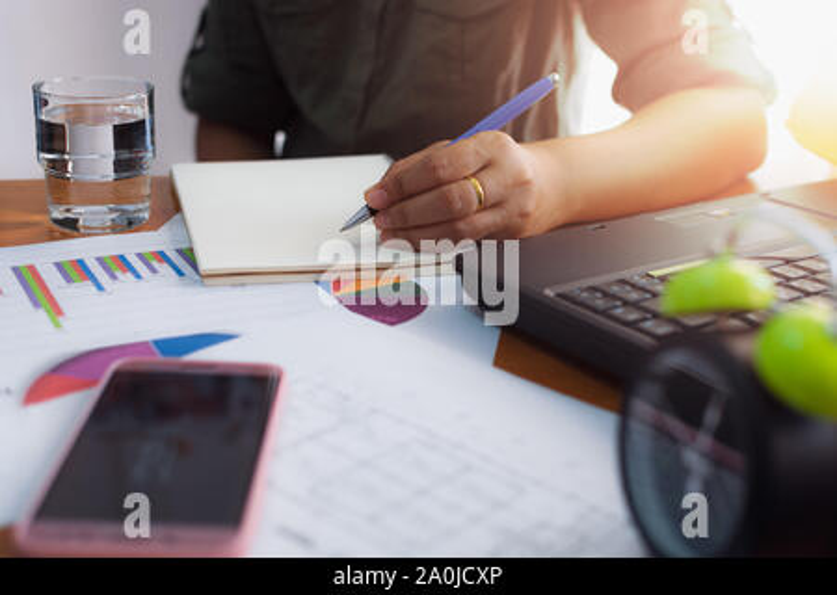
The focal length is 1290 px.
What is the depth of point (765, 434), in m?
0.425
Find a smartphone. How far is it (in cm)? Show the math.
Location: (160, 463)
Endpoints: (23, 553), (281, 382)
Size in pixels = √((281 - 23)² + (553 - 382)²) = 310 px
Real size ≈ 12.0 cm
Depth = focal length · real size / size in pixels = 1290 · 12.0 / 310 = 49.9 cm
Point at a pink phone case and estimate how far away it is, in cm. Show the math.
Location: (160, 532)
Endpoints: (25, 555), (281, 395)
Size in pixels = √((281 - 25)² + (555 - 395)²) = 302 px
Real size ≈ 11.1 cm
Depth = focal length · real size / size in pixels = 1290 · 11.1 / 302 = 47.4 cm
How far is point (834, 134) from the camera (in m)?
0.916
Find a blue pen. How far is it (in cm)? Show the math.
Location: (484, 127)
Endpoints: (341, 229), (558, 75)
Size in pixels = √((558 - 341)² + (229 - 75)²) = 266 px
Real size ≈ 15.6 cm
Depth = focal length · real size / size in pixels = 1290 · 15.6 / 266 = 75.7 cm
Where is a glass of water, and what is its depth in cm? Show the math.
Location: (95, 151)
Endpoints: (90, 79), (103, 231)
Size in pixels = √((103 - 90)² + (231 - 79)²) = 153 px
Real size ≈ 9.0 cm
Depth = focal length · real size / size in pixels = 1290 · 9.0 / 153 = 75.9 cm
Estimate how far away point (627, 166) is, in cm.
80.5
